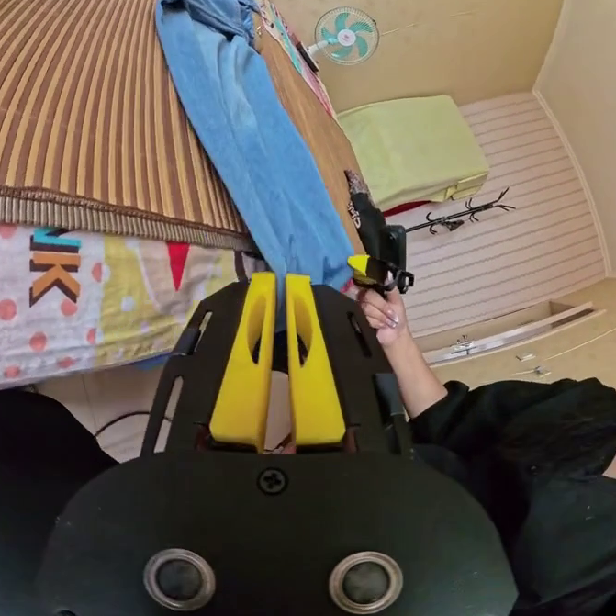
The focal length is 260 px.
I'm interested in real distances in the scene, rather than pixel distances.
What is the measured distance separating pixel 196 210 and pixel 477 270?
2.714 m

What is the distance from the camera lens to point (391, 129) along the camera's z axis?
1932 mm

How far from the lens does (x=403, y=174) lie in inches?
78.10

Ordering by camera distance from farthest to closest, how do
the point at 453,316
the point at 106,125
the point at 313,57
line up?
the point at 453,316
the point at 313,57
the point at 106,125

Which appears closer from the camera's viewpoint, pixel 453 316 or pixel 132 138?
pixel 132 138

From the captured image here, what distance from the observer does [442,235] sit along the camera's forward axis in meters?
2.291

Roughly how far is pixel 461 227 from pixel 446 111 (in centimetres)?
113.3

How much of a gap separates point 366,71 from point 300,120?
1750mm

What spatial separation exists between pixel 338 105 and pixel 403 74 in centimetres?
66.0

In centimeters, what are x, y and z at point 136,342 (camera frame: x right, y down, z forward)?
(-10.8, 2.5, 14.2)

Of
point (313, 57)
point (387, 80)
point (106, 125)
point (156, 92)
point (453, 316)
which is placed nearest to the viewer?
point (106, 125)

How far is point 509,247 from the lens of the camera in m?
2.086

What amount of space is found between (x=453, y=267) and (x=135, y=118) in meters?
2.693

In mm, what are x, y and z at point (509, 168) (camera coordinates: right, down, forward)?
(2106, -1344, 1958)

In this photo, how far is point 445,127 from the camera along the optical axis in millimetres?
1833

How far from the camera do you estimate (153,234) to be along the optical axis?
13.5 cm

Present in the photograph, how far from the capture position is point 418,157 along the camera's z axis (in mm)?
1929

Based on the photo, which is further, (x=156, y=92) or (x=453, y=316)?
(x=453, y=316)

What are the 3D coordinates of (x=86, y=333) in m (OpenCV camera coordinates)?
(-0.118, 0.017, 0.109)

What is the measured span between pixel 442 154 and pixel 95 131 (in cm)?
254.8

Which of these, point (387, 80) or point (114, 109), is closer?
point (114, 109)

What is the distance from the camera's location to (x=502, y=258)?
83.73 inches

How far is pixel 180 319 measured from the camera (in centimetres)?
17.0
